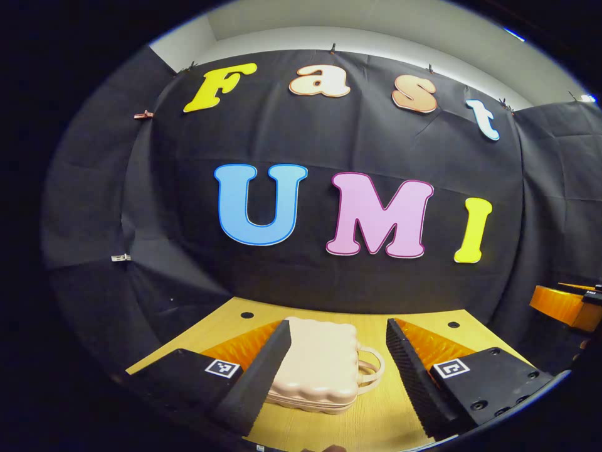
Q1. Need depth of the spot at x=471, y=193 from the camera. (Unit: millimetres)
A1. Approximately 562 millimetres

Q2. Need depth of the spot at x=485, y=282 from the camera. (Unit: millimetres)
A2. Approximately 585 millimetres

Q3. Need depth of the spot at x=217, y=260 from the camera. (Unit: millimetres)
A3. Approximately 793 millimetres

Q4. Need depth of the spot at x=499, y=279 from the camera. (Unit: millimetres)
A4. Approximately 561 millimetres

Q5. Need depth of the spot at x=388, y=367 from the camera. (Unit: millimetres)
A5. Approximately 414 millimetres

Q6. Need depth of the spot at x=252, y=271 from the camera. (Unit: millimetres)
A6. Approximately 778 millimetres

